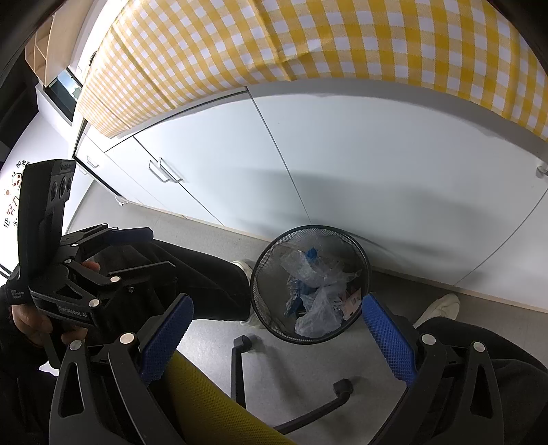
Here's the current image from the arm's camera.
the spot at (194, 179) distance to camera: 0.504 m
the spot at (347, 279) z distance from camera: 0.466 m
measured depth of the spot at (318, 240): 0.481 m
farther of the spot at (223, 290) and the spot at (286, 285): The spot at (286, 285)
the spot at (188, 206) z distance from camera: 0.763 m
the spot at (262, 57) distance from lens: 0.135 m
